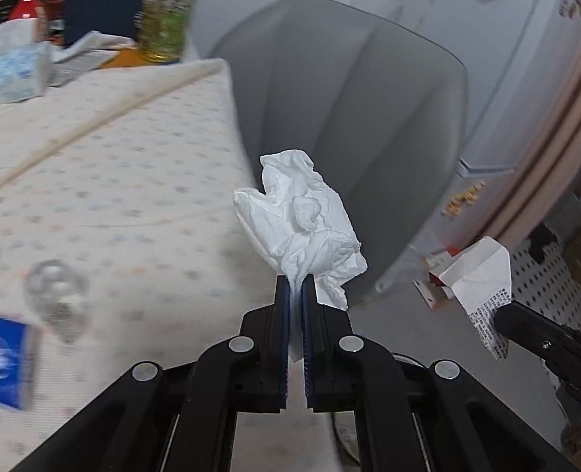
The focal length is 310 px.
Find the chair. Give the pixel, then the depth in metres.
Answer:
[363,85], 0.474 metres

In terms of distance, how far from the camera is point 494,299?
0.15 meters

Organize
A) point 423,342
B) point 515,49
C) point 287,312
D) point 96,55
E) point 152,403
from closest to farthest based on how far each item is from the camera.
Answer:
point 152,403, point 287,312, point 96,55, point 515,49, point 423,342

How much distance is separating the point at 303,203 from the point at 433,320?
4.026 feet

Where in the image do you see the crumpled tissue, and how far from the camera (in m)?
[305,216], 0.128 m

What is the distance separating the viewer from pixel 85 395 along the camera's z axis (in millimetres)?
130

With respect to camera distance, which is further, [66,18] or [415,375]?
[66,18]

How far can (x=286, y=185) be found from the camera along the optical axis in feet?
0.47

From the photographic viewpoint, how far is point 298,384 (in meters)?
0.17

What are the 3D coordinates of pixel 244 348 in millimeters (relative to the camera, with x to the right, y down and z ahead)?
(-12, 31, 80)

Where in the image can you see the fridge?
[528, 14]

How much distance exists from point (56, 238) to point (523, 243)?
239.2 cm

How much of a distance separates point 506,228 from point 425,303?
1.598 feet

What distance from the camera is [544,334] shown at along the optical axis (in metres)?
0.11

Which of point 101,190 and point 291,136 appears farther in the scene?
point 291,136

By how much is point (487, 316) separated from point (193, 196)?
0.770 ft

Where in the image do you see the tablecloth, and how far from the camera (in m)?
[91, 165], 0.241 m

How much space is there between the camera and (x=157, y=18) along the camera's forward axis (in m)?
0.37

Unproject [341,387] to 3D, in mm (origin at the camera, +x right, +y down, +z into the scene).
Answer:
(12, 38, 70)

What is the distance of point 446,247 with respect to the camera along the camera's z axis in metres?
1.27

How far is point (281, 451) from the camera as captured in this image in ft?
0.47
